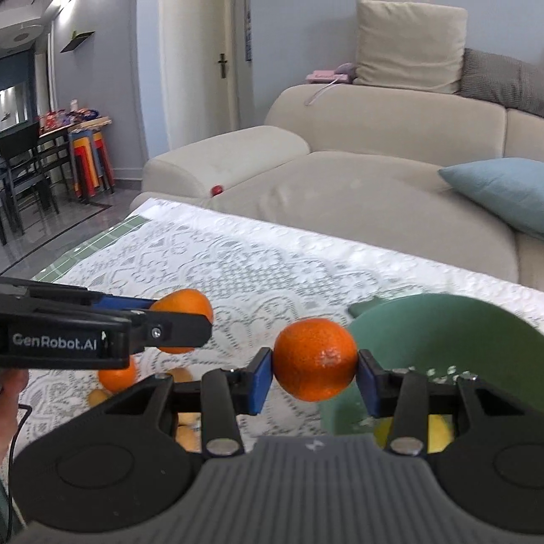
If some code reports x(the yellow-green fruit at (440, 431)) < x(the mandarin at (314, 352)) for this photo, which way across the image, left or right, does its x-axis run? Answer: Left
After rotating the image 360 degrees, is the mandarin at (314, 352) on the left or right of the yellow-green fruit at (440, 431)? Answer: Left
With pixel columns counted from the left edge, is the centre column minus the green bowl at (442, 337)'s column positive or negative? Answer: Negative
